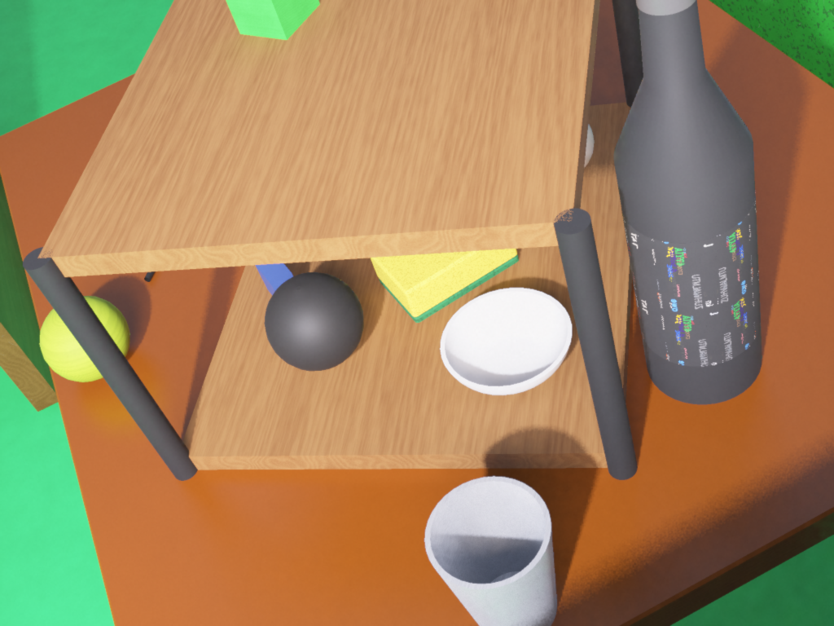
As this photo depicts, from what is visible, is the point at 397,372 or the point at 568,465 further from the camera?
the point at 397,372

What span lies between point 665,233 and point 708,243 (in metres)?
0.03

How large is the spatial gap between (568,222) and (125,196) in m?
0.28

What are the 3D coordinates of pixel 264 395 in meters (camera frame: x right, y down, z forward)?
(-0.111, 0.060, 0.807)

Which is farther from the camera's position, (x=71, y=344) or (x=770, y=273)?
(x=71, y=344)

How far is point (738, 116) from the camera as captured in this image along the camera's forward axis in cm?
60.2

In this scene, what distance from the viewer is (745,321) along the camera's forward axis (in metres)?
0.68

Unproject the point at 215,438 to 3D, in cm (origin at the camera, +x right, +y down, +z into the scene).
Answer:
(-14.4, 9.0, 79.1)

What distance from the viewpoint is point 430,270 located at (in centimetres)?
80.2

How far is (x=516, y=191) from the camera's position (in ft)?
1.90

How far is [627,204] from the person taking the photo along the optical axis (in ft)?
2.06

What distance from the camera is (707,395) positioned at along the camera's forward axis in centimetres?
72.0

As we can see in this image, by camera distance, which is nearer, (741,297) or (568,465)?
(741,297)

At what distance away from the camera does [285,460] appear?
769 mm

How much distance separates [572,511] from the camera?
0.70 meters

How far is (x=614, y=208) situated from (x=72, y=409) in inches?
17.72

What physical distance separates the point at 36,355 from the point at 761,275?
139.1 cm

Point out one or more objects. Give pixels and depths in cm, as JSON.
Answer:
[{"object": "bowl", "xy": [506, 341], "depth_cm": 77.9}]
